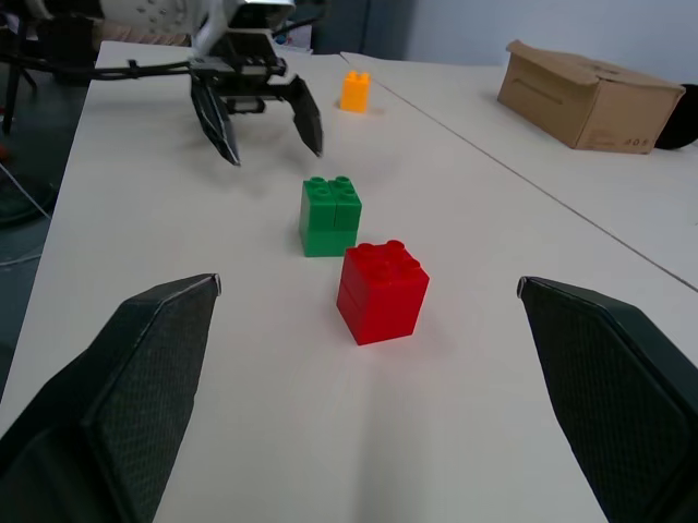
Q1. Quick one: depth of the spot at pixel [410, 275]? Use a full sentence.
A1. The scene depth at the spot at pixel [410, 275] is 0.20 metres.

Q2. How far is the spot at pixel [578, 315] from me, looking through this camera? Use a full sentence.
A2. In this image, the depth of the spot at pixel [578, 315] is roughly 0.08 metres.

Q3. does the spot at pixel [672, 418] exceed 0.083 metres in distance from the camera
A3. no

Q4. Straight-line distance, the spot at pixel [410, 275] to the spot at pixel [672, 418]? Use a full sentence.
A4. The real-world distance between the spot at pixel [410, 275] and the spot at pixel [672, 418] is approximately 0.14 metres.

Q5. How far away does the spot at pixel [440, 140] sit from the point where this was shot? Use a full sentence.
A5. Measured from the camera, the spot at pixel [440, 140] is 0.47 metres away.

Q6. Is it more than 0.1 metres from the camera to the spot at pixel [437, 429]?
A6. yes

